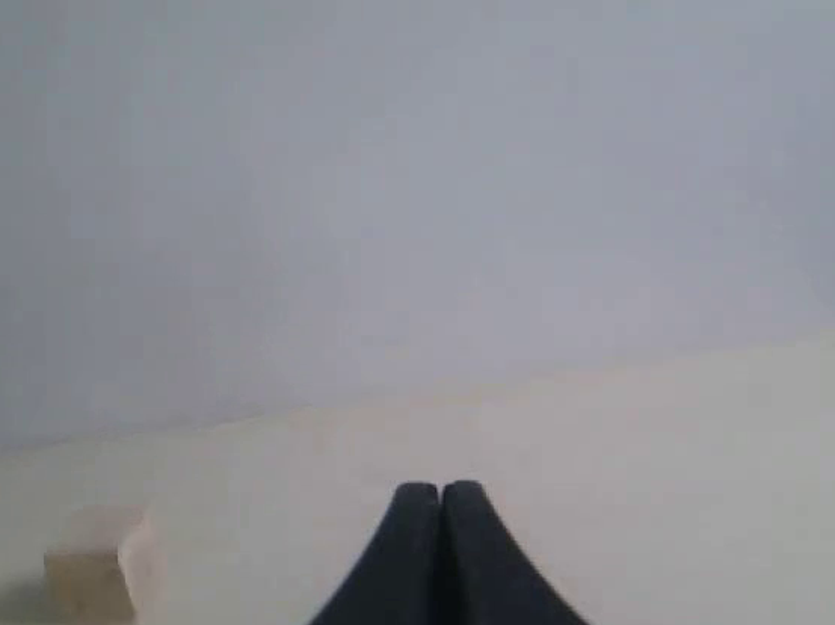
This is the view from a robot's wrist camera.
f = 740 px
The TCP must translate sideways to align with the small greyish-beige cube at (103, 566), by 19.8 cm to the left.
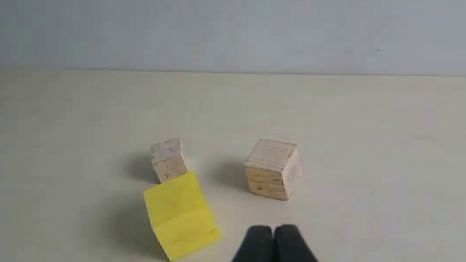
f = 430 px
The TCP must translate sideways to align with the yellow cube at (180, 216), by 8.7 cm to the left.
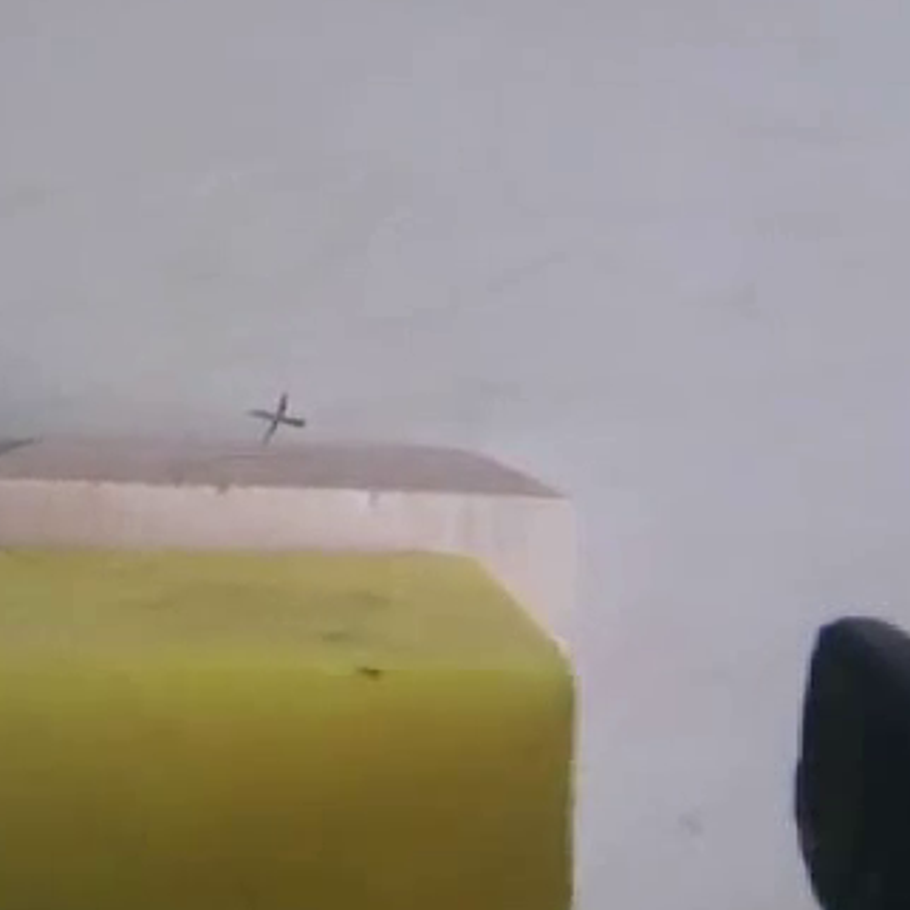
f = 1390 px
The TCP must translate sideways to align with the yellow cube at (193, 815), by 1.1 cm to the left.
